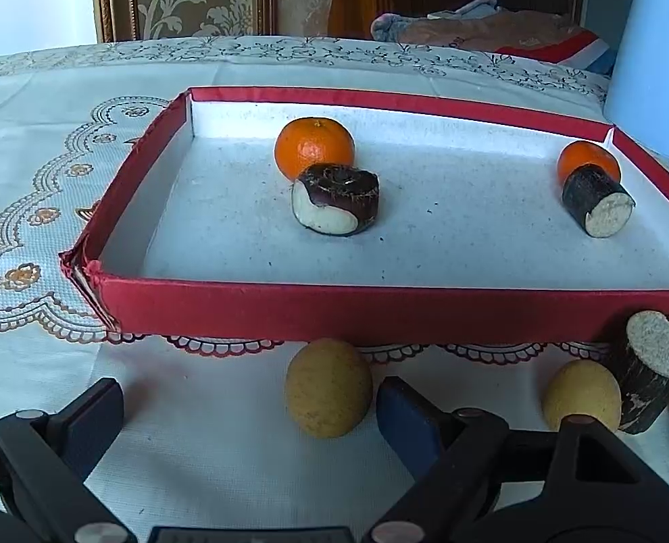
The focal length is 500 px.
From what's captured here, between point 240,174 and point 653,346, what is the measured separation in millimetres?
225

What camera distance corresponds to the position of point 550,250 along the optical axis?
0.811 ft

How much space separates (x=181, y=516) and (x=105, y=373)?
2.46 inches

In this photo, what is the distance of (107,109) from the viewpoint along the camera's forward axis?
0.362 metres

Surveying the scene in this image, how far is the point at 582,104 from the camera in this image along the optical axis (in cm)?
49.8

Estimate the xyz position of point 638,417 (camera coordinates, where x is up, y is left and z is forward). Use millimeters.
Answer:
(-52, -114, 157)

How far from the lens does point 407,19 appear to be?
1.158 metres

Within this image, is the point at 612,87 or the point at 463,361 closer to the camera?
the point at 463,361

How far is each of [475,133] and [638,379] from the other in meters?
0.222

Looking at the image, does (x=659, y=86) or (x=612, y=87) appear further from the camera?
(x=612, y=87)

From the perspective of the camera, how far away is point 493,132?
33.0 cm

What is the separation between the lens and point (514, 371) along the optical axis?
183mm

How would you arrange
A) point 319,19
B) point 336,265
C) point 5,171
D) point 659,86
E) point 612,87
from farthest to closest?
point 319,19 > point 612,87 > point 659,86 > point 5,171 > point 336,265

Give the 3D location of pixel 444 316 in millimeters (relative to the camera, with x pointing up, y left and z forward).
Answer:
(-15, -38, 173)

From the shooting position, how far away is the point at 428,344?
0.189 metres

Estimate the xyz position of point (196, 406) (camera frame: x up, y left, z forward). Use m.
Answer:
(-0.045, 0.044, 0.157)

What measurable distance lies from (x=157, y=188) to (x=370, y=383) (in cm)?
15.5

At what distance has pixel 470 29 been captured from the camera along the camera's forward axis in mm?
1167

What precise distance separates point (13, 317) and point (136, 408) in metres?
0.076

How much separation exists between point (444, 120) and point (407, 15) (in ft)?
3.498

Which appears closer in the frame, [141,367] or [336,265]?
[141,367]

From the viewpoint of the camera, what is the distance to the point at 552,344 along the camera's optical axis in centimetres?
19.4

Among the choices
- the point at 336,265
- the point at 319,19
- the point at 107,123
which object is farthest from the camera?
the point at 319,19
